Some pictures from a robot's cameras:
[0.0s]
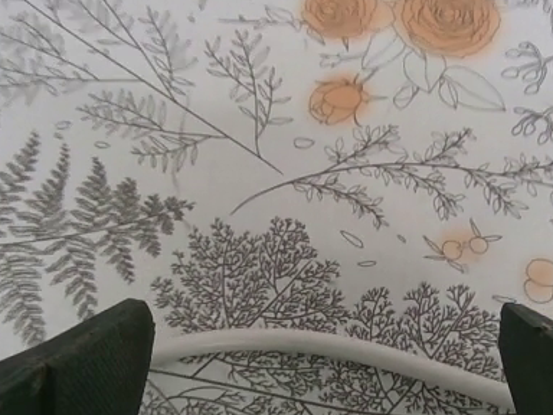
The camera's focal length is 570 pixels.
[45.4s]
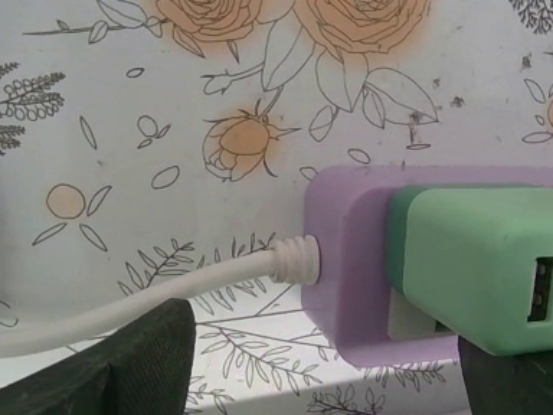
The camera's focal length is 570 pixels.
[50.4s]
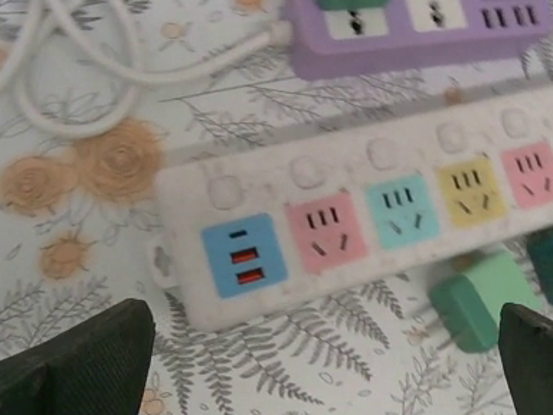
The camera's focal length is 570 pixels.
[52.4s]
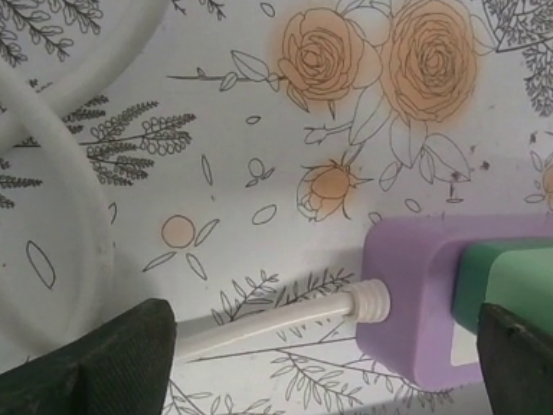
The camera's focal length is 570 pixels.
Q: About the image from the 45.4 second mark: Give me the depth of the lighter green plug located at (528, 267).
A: roughly 9.4 cm
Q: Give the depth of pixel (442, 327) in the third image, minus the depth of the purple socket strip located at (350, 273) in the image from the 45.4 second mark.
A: 17.4 cm
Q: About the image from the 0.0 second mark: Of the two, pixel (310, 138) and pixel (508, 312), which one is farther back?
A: pixel (310, 138)
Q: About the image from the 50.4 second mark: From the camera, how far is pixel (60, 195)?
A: roughly 28.6 cm
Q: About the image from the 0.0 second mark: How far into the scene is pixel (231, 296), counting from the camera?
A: roughly 18.5 cm
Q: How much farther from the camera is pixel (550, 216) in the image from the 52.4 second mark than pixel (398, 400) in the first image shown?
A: 5.2 cm
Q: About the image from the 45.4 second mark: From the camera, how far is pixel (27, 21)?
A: roughly 13.9 cm
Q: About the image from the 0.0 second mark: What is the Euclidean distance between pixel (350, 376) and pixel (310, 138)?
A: roughly 8.3 cm
